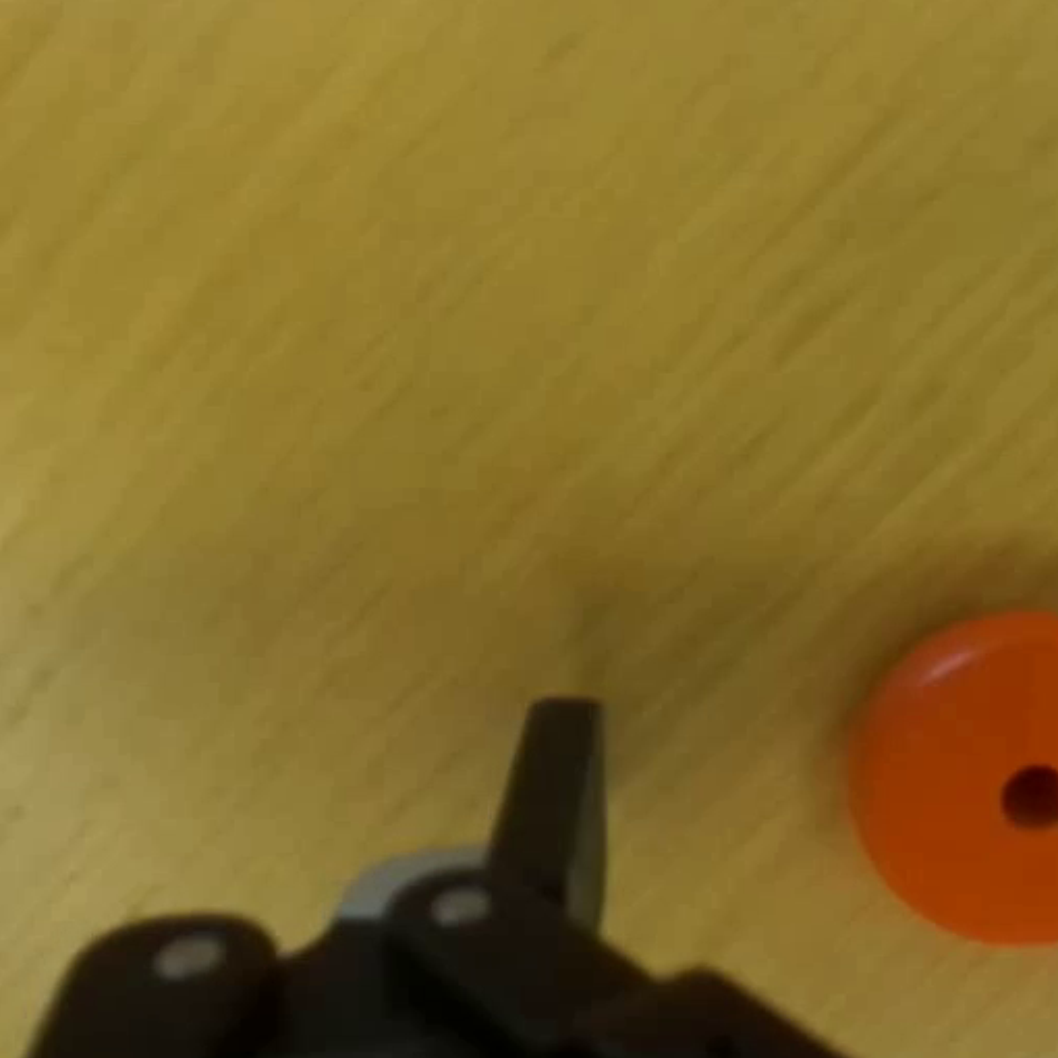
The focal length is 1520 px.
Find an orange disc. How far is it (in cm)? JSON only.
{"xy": [1023, 741], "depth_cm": 16.0}
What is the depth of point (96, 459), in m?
0.16
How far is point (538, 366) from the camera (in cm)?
15.5
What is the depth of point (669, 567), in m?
0.16
